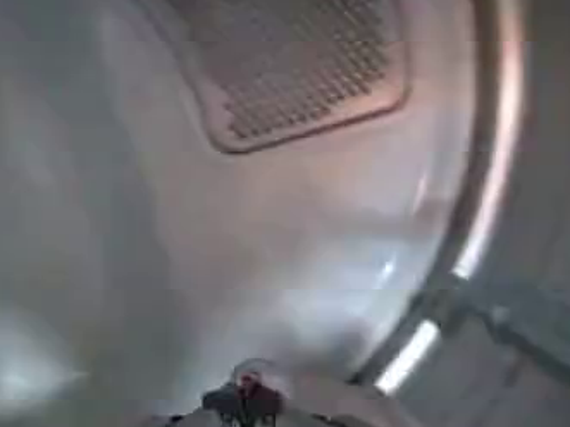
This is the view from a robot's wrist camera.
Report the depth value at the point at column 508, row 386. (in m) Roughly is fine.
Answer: Approximately 0.38 m.
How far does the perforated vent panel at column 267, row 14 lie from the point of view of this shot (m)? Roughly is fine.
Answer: It's roughly 0.38 m from the lens.
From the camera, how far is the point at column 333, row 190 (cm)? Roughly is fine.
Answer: 42 cm from the camera.
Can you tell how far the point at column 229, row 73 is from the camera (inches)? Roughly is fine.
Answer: Looks like 15 in.
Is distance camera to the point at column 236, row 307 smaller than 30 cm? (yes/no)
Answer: No.
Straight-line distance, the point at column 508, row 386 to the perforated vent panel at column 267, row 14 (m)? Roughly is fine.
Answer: The distance is about 0.29 m.
